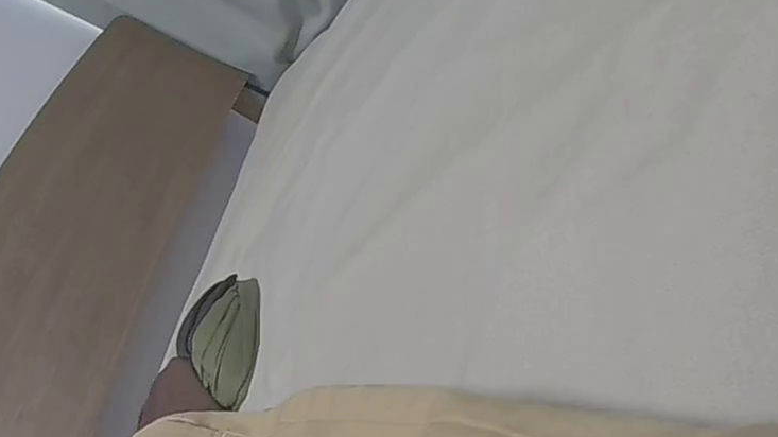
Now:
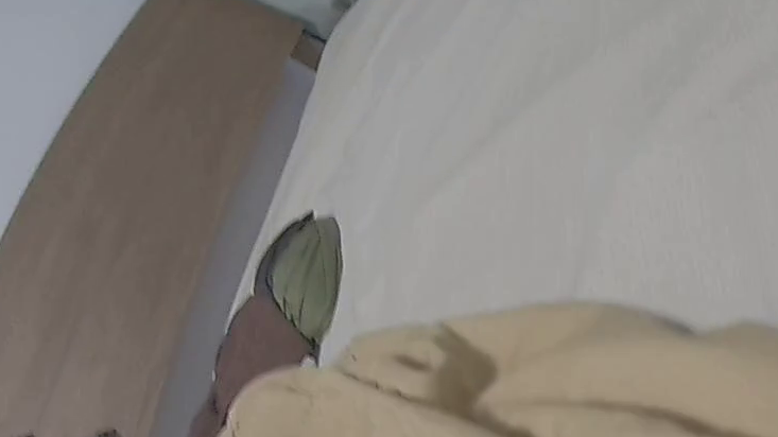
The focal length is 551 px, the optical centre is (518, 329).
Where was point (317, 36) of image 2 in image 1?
[260, 89]
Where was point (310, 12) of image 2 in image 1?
[253, 65]
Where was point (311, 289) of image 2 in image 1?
[228, 355]
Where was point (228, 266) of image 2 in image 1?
[158, 328]
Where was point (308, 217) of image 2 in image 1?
[231, 280]
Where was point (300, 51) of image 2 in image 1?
[243, 104]
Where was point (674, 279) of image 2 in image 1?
[555, 371]
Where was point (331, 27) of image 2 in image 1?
[272, 82]
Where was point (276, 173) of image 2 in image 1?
[210, 232]
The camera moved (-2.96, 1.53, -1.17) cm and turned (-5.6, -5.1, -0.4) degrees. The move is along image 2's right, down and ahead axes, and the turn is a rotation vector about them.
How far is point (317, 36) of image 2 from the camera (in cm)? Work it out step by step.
Same point in image 1: (260, 89)
Lens distortion: too large to triangulate
Depth by eye ≈ 131.4 cm
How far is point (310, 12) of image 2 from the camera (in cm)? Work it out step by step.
Same point in image 1: (253, 65)
Lens distortion: too large to triangulate
Depth by eye ≈ 122.0 cm
